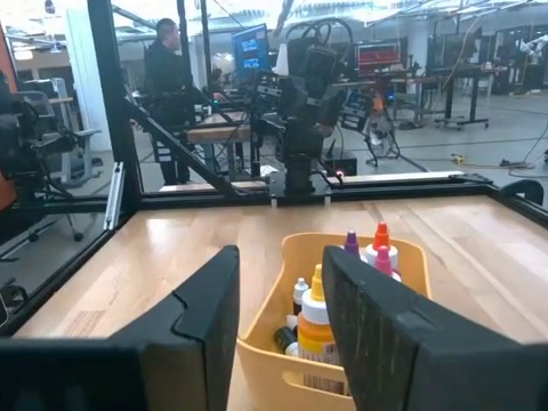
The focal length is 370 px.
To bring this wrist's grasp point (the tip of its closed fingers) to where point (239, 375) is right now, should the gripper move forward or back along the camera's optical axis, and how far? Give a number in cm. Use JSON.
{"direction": "forward", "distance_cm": 21.9}

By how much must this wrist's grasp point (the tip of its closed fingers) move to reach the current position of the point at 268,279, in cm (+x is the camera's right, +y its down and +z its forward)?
(-0.8, 7.7, 37.9)

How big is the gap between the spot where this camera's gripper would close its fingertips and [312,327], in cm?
17.1

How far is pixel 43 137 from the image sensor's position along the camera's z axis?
0.824 meters

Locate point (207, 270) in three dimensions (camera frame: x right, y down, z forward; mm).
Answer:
(-16, 15, 85)

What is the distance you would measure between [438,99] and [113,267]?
15.259ft

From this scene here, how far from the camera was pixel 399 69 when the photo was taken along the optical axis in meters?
4.387

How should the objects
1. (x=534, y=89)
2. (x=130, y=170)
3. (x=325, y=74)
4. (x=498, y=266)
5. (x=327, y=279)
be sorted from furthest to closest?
(x=534, y=89), (x=130, y=170), (x=325, y=74), (x=498, y=266), (x=327, y=279)

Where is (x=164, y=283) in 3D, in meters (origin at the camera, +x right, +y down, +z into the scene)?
(-0.145, 0.104, 0.483)

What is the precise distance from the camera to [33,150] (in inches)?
30.30

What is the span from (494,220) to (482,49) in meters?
4.469

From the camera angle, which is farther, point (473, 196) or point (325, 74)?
point (473, 196)

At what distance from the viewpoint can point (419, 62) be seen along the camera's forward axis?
4372 millimetres

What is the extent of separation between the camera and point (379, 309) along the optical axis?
7.3 centimetres

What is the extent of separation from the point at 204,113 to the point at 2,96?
5.358 feet

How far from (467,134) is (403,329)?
4793 mm

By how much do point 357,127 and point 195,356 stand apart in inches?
23.68

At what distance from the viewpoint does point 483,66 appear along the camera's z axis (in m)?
4.333

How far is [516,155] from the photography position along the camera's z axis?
11.631 ft

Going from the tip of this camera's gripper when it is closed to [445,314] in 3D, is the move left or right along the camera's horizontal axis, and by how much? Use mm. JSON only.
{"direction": "right", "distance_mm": 31}

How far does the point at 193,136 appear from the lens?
6.668 feet

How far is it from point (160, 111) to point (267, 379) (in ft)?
7.298

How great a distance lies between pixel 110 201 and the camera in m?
0.706

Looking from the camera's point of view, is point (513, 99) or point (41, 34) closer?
point (41, 34)

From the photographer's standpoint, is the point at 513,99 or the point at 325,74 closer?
the point at 325,74

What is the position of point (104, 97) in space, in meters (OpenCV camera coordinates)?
(-0.334, -0.212, 0.703)

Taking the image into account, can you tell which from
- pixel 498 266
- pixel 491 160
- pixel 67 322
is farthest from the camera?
pixel 491 160
